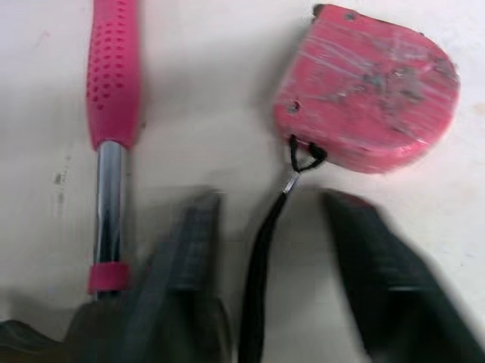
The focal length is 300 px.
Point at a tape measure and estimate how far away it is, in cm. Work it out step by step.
Pixel: (371, 98)
Opposite edges: (289, 66), (448, 125)
Span in the image = √((448 - 289)² + (125 - 66)²) = 170 px
Physical span ≈ 5.7 cm
Distance = focal length · physical span / span in the image = 300 · 5.7 / 170 = 10.1 cm
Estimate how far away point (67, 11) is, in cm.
15.7
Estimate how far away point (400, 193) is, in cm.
10.6
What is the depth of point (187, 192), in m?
0.11
